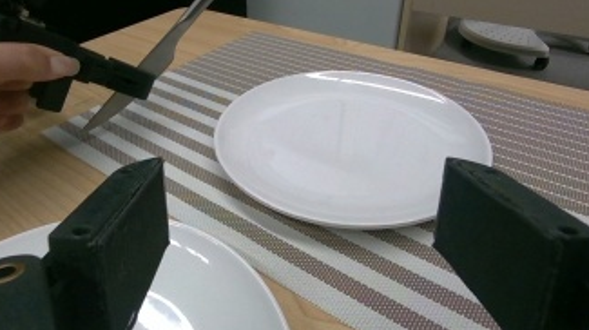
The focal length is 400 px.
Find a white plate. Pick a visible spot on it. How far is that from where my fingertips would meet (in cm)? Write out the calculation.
Where the fingertips would meet: at (299, 178), depth ≈ 11.2 cm
White plate: at (336, 140), depth ≈ 31.4 cm
Forward = object depth − fingertip depth = 31.4 − 11.2 = 20.2 cm
Right of the fingertips ≈ 4.5 cm
Down from the fingertips ≈ -1.8 cm
Straight-line distance = √(forward² + right² + down²) = √(20.2² + 4.5² + (-1.8)²) = 20.8 cm
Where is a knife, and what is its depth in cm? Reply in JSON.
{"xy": [158, 58], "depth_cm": 33.0}
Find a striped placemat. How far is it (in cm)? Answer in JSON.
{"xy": [376, 276], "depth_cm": 21.5}
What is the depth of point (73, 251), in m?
0.06
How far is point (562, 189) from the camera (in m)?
0.27
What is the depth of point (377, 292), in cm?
20.8
